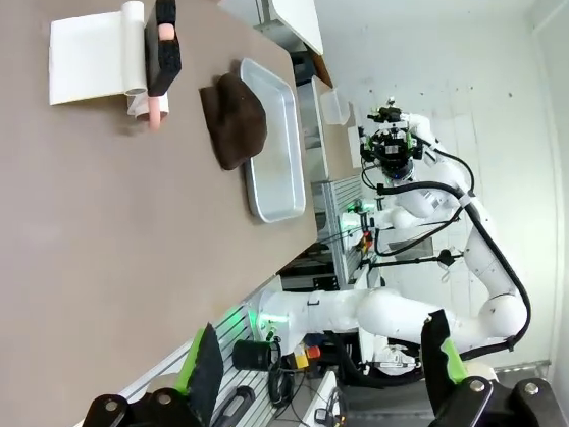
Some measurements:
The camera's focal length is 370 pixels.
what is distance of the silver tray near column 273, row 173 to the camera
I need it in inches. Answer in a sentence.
The distance between the lens and the silver tray near column 273, row 173 is 34.6 in.
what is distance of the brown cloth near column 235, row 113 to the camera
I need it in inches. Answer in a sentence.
The distance between the lens and the brown cloth near column 235, row 113 is 25.0 in.
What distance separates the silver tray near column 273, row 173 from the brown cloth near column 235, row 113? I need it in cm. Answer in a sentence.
The brown cloth near column 235, row 113 lies at a distance from the silver tray near column 273, row 173 of about 26.5 cm.
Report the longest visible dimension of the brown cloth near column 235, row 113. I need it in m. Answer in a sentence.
The object referred to as the brown cloth near column 235, row 113 is roughly 0.161 m long.
